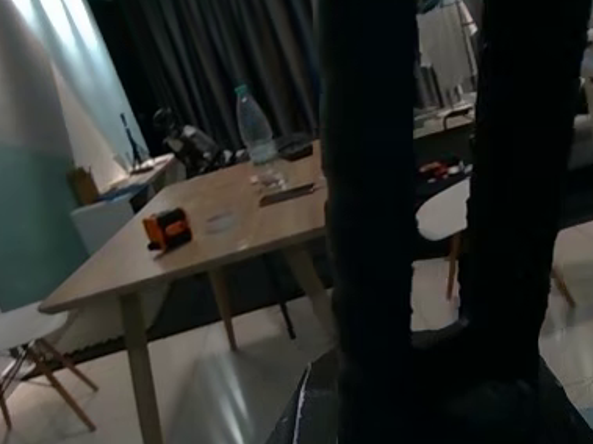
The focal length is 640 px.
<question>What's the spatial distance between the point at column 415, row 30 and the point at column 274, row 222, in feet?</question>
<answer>4.3 ft</answer>
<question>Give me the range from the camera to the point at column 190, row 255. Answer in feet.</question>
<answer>4.4 ft</answer>
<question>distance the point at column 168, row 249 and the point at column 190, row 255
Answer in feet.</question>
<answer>0.3 ft</answer>
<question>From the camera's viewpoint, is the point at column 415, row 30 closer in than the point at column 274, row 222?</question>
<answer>yes</answer>
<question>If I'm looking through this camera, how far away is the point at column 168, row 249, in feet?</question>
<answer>4.7 ft</answer>
